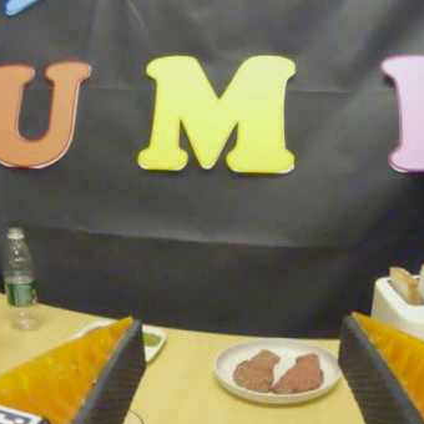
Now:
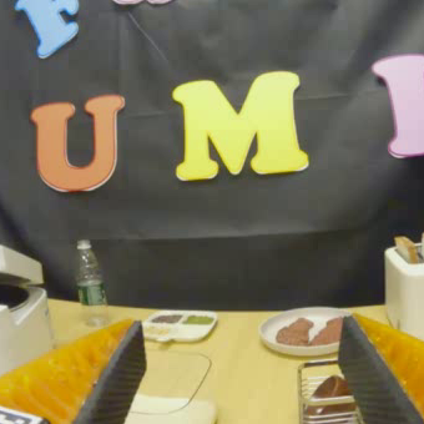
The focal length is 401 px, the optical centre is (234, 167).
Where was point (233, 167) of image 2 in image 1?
[205, 160]
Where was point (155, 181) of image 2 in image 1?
[113, 166]
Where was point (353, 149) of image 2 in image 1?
[348, 155]
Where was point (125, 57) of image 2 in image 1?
[99, 22]
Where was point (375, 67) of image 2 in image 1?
[385, 66]
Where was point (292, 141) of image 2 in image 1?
[278, 138]
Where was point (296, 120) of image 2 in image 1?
[285, 114]
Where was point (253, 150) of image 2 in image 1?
[231, 143]
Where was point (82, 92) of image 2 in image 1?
[46, 56]
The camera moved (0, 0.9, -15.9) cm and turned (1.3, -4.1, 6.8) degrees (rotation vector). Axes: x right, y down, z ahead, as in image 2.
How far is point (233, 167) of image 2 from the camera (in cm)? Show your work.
In image 1: (205, 160)
Lens distortion: small
With the camera's turn undone = (205, 160) rotated by (-1.3, 4.1, -6.8) degrees = (234, 171)
Parallax in y = 171 - 167 = 4 px, too small to triangulate
Estimated depth ≈ 106.5 cm
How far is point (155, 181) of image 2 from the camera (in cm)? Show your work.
In image 1: (113, 166)
Lens distortion: too large to triangulate
Estimated depth ≈ 107.7 cm
